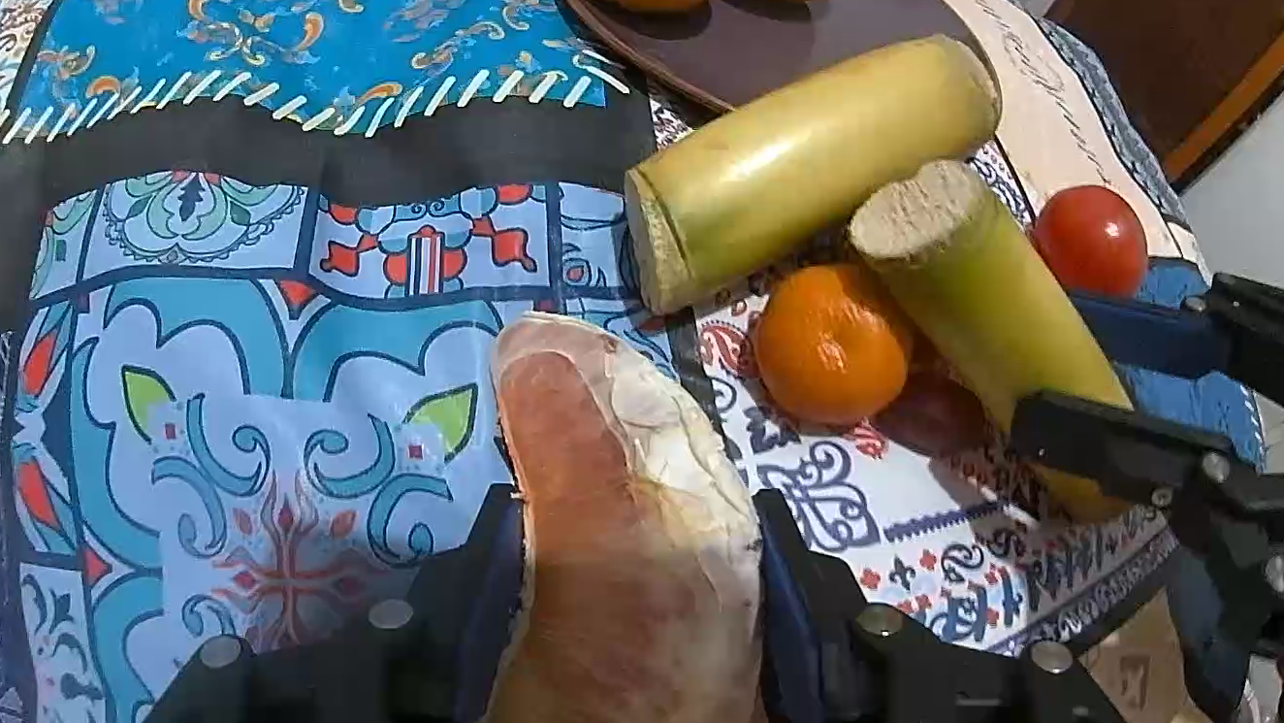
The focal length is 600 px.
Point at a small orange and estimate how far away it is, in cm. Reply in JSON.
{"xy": [832, 343], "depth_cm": 12.0}
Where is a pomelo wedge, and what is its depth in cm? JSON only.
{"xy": [618, 551], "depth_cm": 10.1}
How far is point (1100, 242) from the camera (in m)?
0.16
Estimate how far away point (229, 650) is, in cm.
6.1
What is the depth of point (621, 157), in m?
0.16
